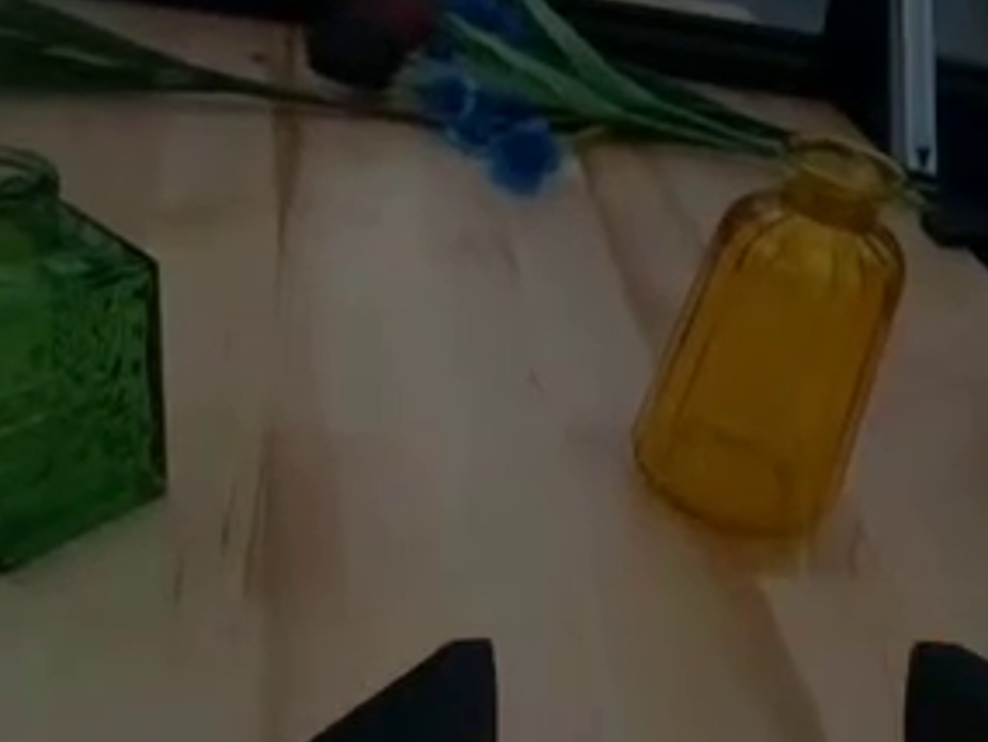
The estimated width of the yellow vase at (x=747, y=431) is 6 cm.
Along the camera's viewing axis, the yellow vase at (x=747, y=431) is 33 cm out.
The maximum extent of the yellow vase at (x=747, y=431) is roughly 11 cm.
